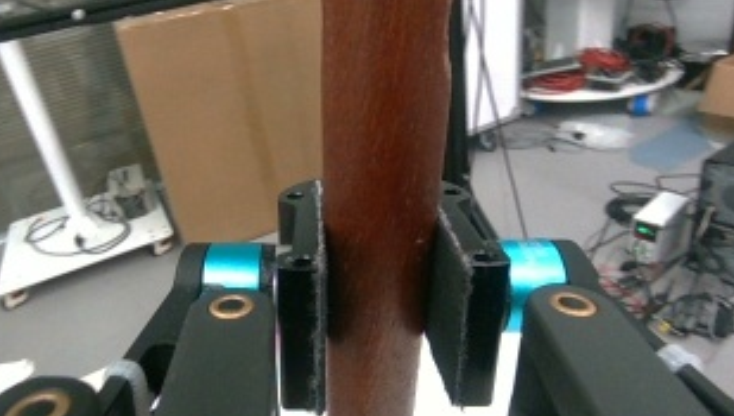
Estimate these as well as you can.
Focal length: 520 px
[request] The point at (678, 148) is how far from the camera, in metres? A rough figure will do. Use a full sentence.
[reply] The range from the camera to the point at (678, 148) is 2.40 m.
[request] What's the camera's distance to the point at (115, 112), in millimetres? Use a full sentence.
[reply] The point at (115, 112) has a depth from the camera of 2283 mm.
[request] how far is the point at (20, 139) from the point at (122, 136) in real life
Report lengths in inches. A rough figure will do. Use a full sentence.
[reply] The distance separating the point at (122, 136) and the point at (20, 139) is roughly 17 in.
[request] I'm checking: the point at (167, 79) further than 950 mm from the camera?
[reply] Yes
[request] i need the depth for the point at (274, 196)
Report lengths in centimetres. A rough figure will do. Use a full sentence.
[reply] The point at (274, 196) lies at roughly 208 cm from the camera.
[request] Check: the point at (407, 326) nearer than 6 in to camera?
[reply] Yes
